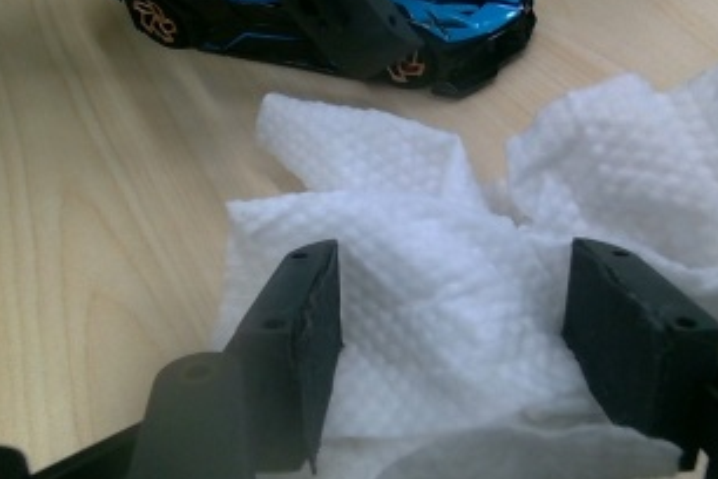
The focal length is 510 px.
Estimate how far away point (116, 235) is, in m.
0.139
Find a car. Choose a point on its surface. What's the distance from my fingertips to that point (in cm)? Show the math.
Where the fingertips would meet: pixel (450, 278), depth ≈ 11.2 cm
Car: pixel (418, 27), depth ≈ 14.5 cm
Forward = object depth - fingertip depth = 14.5 - 11.2 = 3.3 cm
Right of the fingertips ≈ -0.6 cm
Down from the fingertips ≈ -7.0 cm
Total distance = √(forward² + right² + down²) = √(3.3² + (-0.6)² + (-7.0)²) = 7.8 cm
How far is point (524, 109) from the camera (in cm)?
15.1
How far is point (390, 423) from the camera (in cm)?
8.7
